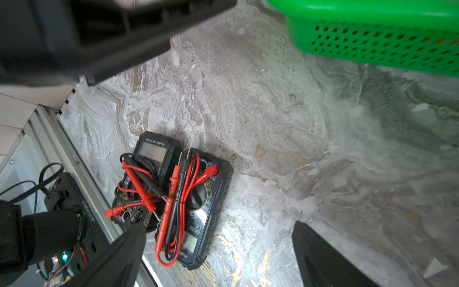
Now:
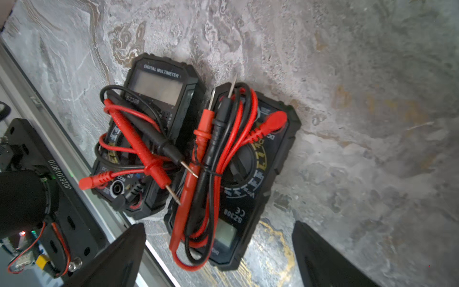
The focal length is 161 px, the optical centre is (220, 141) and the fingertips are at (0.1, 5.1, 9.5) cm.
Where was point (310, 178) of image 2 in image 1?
[247, 203]
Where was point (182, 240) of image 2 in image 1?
[163, 246]
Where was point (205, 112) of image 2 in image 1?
[175, 167]
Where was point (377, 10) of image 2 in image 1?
[273, 101]
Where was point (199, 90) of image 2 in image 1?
[177, 151]
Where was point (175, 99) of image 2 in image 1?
[162, 158]
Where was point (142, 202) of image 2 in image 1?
[141, 223]
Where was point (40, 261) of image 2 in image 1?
[68, 279]
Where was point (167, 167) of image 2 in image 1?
[155, 200]
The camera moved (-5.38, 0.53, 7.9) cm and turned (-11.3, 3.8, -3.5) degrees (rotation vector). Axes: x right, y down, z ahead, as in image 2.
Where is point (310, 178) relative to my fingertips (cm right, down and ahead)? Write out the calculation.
Same point in image 1: (247, 203)
Lens distortion: small
With the camera's turn undone = (247, 203) rotated by (11.3, -3.8, 3.5) degrees = (232, 169)
Parallax in x = 232 - 310 = -78 px
Pixels from centre = 232 - 220 = 12 px
Depth = (focal length · move right - pixels from centre · move ahead) / parallax = (161 · (-5.38) - 12 · 7.9) / (-78) = (-866.18 - 94.8) / (-78) = -960.98 / (-78) = 12.3 cm
Right of the camera ≈ 7.0 cm
Down from the camera ≈ 2.7 cm
From the fingertips = (right, down, depth) - fingertips = (7.0, 2.7, 12.3) - (0.1, 5.1, 9.5) = (6.9, -2.4, 2.8) cm
Between the fingers? no
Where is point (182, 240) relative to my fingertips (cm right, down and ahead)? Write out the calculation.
Same point in image 1: (163, 246)
Lens distortion: small, but non-square pixels can throw off triangulation
Estimated depth ≈ 10.6 cm
Right of the camera ≈ -2.5 cm
Down from the camera ≈ 6.1 cm
From the fingertips = (right, down, depth) - fingertips = (-2.5, 6.1, 10.6) - (0.1, 5.1, 9.5) = (-2.6, 1.0, 1.1) cm
Between the fingers? maybe
